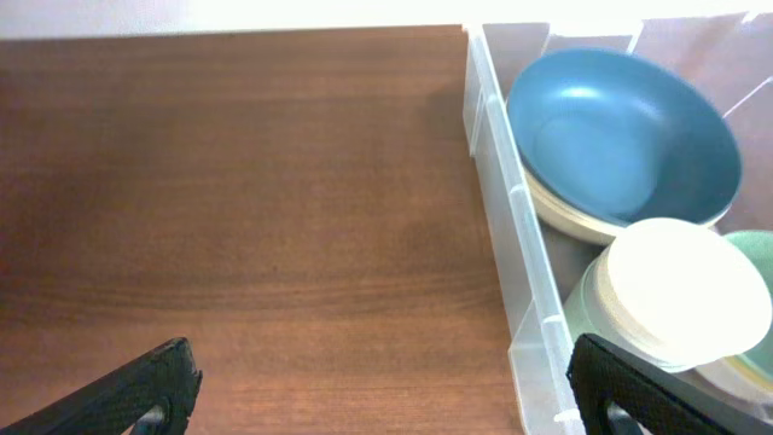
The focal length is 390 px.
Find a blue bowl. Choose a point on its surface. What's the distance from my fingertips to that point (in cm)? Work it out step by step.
Where the fingertips would meet: pixel (383, 357), depth ≈ 9.5 cm
Blue bowl: pixel (626, 143), depth ≈ 39.5 cm
Forward = object depth - fingertip depth = 39.5 - 9.5 = 30.0 cm
Right of the fingertips ≈ 24.3 cm
Down from the fingertips ≈ -11.0 cm
Total distance = √(forward² + right² + down²) = √(30.0² + 24.3² + (-11.0)²) = 40.1 cm
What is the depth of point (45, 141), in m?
0.45
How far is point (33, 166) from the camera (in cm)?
42.6
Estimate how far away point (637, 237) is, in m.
0.22
